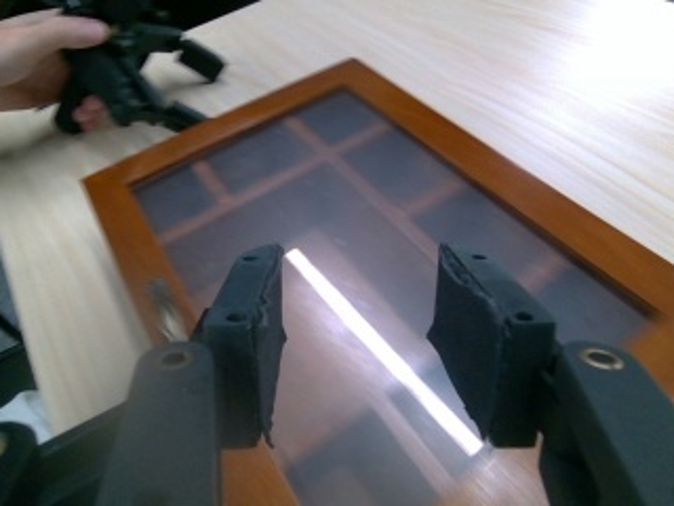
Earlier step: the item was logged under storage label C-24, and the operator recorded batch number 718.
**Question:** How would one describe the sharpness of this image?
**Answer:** Somewhat blurry

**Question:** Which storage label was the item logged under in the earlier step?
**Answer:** C-24

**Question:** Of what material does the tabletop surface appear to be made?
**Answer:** The tabletop appears to be made of pale wood or a wood-effect laminate.

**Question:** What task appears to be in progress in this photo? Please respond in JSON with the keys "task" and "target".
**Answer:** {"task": "reaching towards an object with a gripper", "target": "wooden case with a transparent panel"}

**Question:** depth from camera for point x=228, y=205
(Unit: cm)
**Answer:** 25.3 centimetres

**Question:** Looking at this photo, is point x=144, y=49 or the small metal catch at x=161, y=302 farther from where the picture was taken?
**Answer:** point x=144, y=49

